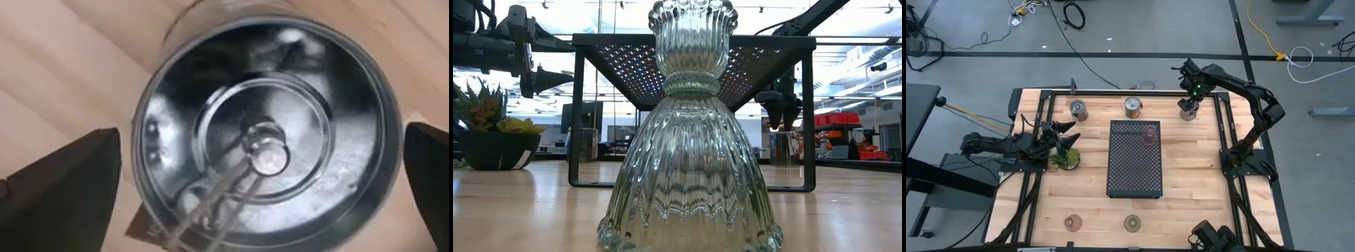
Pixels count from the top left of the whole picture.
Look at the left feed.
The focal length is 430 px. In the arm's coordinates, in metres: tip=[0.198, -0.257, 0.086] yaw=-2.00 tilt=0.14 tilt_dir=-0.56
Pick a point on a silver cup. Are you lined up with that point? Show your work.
Silver cup: pixel (261, 145)
Spot straight below the gripper: (262, 126)
Gap right in the image: about 0.000 m
Gap up in the image: about -0.004 m
Image right, in the arm's axes = (cos(yaw), sin(yaw)) = (cos(-2.00), sin(-2.00)) = (-0.416, -0.909)
Image up, in the arm's axes = (-sin(yaw), cos(yaw)) = (0.909, -0.416)
Move = gap right * image right + gap up * image up = 0.000 * (-0.416, -0.909) + (-0.004) * (0.909, -0.416) = (-0.004, 0.002) m
Target = tip + move = (0.198, -0.257) + (-0.004, 0.002) = (0.194, -0.255) m
Distance to move = sqrt((-0.004)^2 + 0.002^2) = 0.004 m
Lined up (within 0.02 m)? 0.004 < 0.02, so yes
